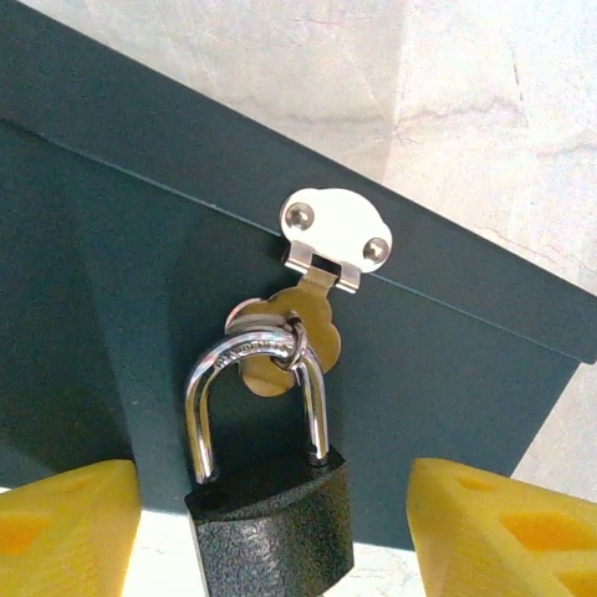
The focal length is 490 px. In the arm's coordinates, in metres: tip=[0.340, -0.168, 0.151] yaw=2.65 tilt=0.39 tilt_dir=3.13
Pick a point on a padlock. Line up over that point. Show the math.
Padlock: at (274, 529)
Going straight down, the gripper lands at: (273, 484)
Gap right in the picture ≈ -0.003 m
Gap up in the picture ≈ -0.003 m
Picture right, in the arm's axes = (cos(yaw), sin(yaw)) = (cos(2.65), sin(2.65)) = (-0.882, 0.472)
Picture up, in the arm's axes = (-sin(yaw), cos(yaw)) = (-0.472, -0.882)
Move = gap right · picture right + gap up · picture up = -0.003 · (-0.882, 0.472) + (-0.003) · (-0.472, -0.882) = (0.004, 0.001) m
Target = tip + move = (0.340, -0.168) + (0.004, 0.001) = (0.344, -0.167) m
Length of the move = √(0.004² + 0.001²) = 0.004 m
Lined up to begin with (within 0.02 m)? 0.004 < 0.02, so yes
